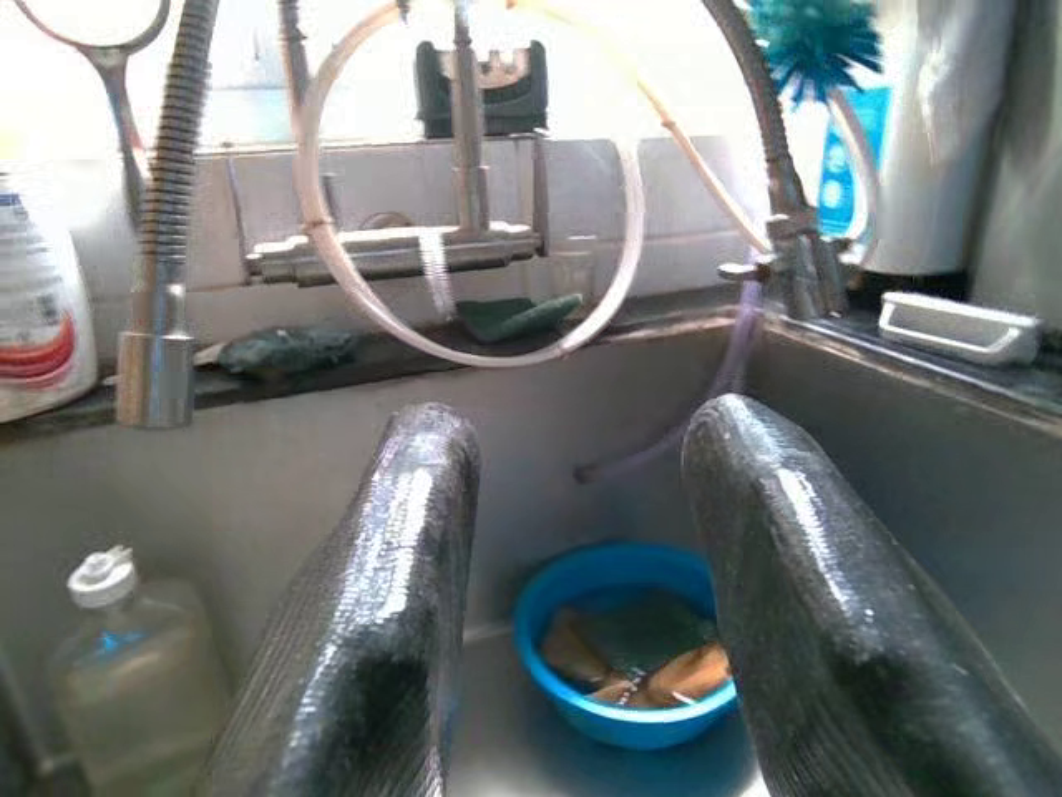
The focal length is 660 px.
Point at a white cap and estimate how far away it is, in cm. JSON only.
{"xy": [103, 580], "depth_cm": 32.0}
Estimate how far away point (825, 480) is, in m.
0.072
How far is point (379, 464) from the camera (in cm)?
8.0
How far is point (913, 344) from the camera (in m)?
0.386
